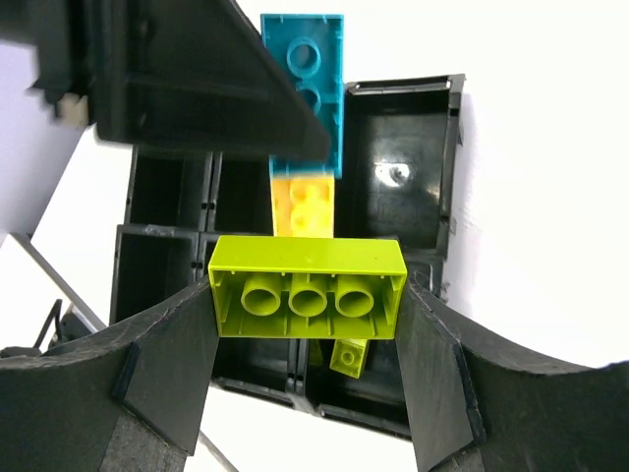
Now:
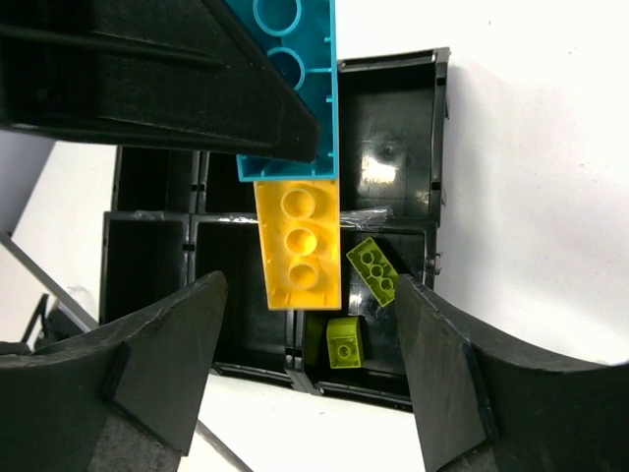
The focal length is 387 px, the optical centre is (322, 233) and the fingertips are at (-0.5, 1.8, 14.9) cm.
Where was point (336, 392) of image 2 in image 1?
[337, 417]
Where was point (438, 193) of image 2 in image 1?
[447, 223]
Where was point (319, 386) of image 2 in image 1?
[321, 410]
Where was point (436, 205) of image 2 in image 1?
[444, 236]
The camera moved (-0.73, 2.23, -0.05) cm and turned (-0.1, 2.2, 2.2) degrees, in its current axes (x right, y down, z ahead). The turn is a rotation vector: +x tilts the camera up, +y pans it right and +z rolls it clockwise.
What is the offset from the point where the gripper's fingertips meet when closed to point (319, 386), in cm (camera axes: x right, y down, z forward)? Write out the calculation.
In image 1: (321, 410)
Lens distortion: small
Corrected for the turn = (321, 410) rotated by (0.1, -2.2, -2.2) degrees = (313, 409)
Shift in y = 409 − 386 = 23 px
Pixels from centre = 409 − 233 = 176 px
Depth = (focal length × move down − pixels from centre × move ahead) ÷ shift = (387 × 2.23 − 176 × (-0.05)) ÷ 23 = (863.01 − (-8.8)) ÷ 23 = 871.81 ÷ 23 = 37.9 cm
Right of the camera = (x − centre x) × depth ÷ focal length = (319 − 322) × 37.9 ÷ 387 = -0.3 cm
Down from the camera = (y − centre y) × depth ÷ focal length = (386 − 233) × 37.9 ÷ 387 = 15.0 cm
Offset = (right, down, depth) − fingertips = (-0.3, 15.0, 37.9) − (-0.5, 1.8, 14.9) = (0.2, 13.2, 23.0) cm
Would the fingertips close on that exact spot? no
